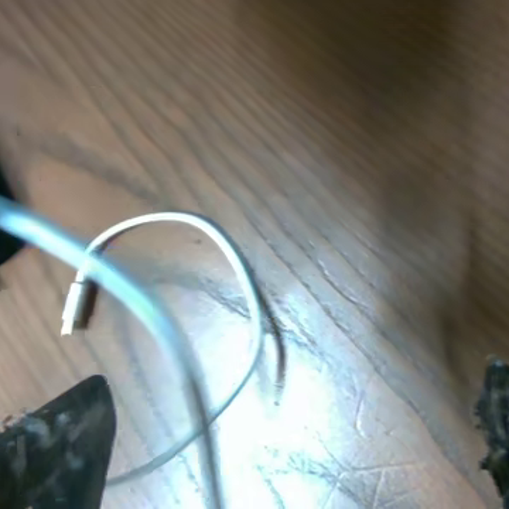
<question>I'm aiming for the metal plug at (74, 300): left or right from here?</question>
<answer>left</answer>
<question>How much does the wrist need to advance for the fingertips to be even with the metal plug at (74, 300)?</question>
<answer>about 10.8 centimeters</answer>
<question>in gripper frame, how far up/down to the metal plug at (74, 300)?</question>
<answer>3.6 centimeters down</answer>
